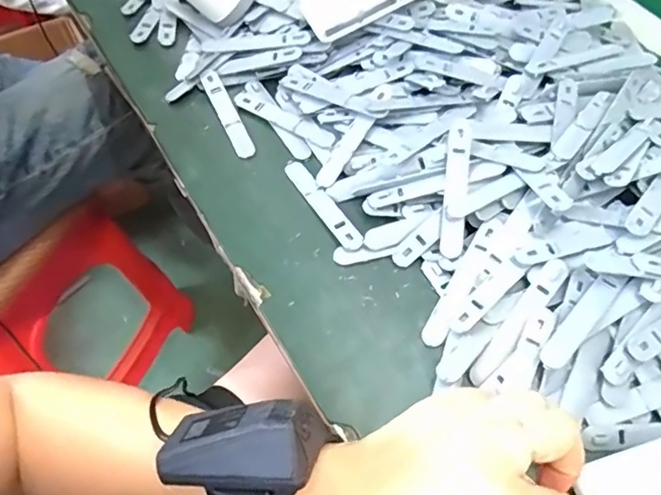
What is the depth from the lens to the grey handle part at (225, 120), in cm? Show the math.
Edge pixels: (206, 71), (249, 158)
Physical span across the view ≈ 8.0 cm
Span in pixels = √((249 - 206)² + (158 - 71)²) = 97 px
Focal length ≈ 550 px
Depth = focal length × physical span / span in pixels = 550 × 8.0 / 97 = 45.4 cm
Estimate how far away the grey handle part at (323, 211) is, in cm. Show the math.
Edge pixels: (288, 162), (358, 248)
Physical span across the view ≈ 8.1 cm
Span in pixels = √((358 - 288)² + (248 - 162)²) = 111 px
Depth = focal length × physical span / span in pixels = 550 × 8.1 / 111 = 40.1 cm
